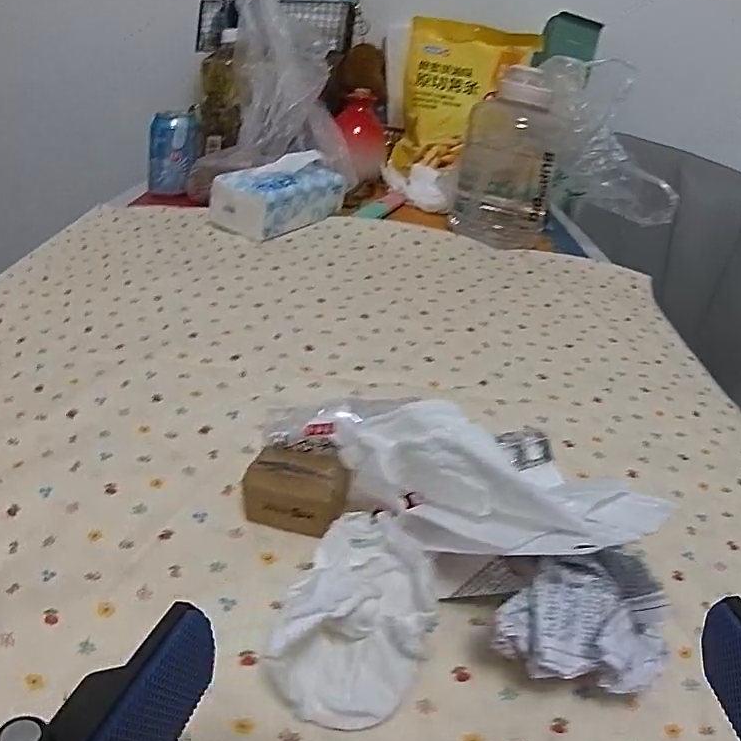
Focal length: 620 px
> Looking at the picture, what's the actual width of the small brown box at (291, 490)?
The small brown box at (291, 490): about 0.050 m.
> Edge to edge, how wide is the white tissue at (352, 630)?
About 0.055 m.
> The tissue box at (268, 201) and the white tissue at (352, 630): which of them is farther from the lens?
The tissue box is more distant.
